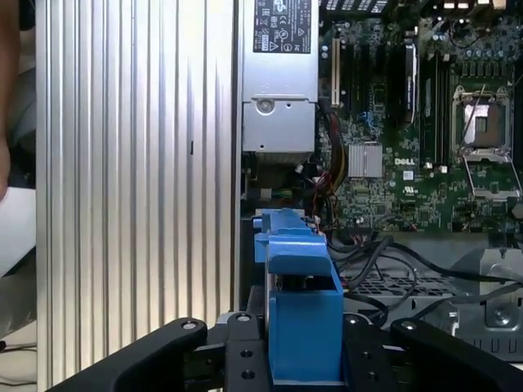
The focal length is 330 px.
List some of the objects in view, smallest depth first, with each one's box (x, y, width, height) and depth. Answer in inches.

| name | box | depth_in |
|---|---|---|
| black cable | [343, 292, 46, 36] | 12.5 |
| black cable | [412, 283, 111, 36] | 12.5 |
| black cable | [389, 243, 134, 41] | 13.9 |
| black cable | [328, 241, 30, 12] | 16.6 |
| green motherboard | [322, 18, 199, 215] | 16.6 |

